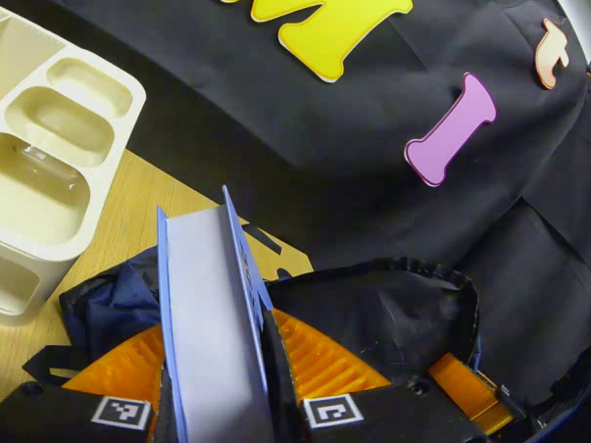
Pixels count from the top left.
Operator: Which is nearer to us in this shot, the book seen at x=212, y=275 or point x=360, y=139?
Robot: The book seen at x=212, y=275.
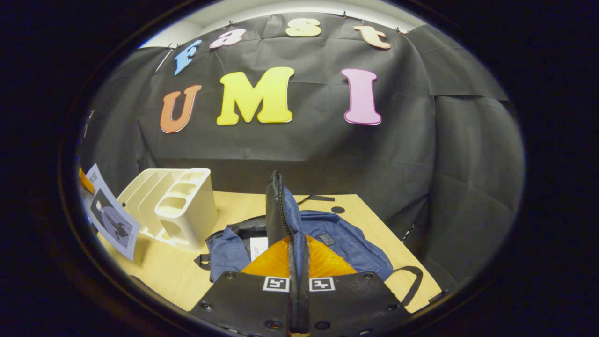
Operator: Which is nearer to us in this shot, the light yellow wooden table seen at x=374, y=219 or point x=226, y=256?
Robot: Point x=226, y=256.
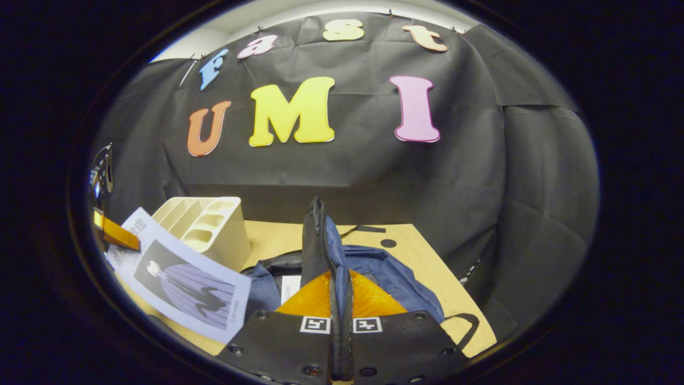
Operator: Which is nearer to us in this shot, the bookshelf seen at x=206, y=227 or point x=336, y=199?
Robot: The bookshelf seen at x=206, y=227.
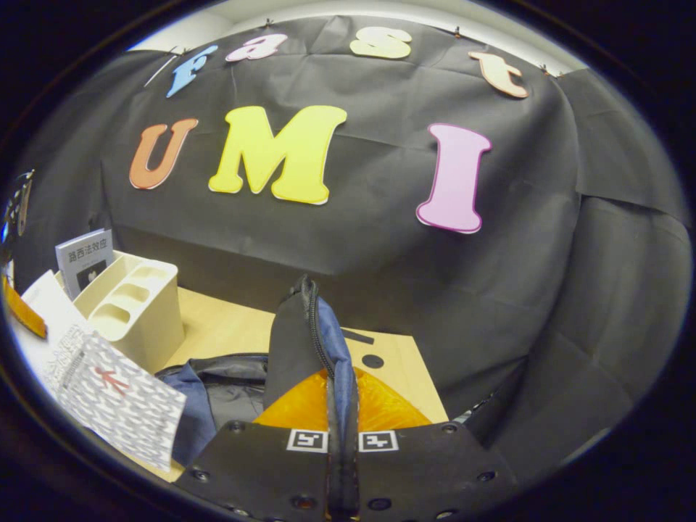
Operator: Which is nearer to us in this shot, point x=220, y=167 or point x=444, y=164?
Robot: Point x=444, y=164.
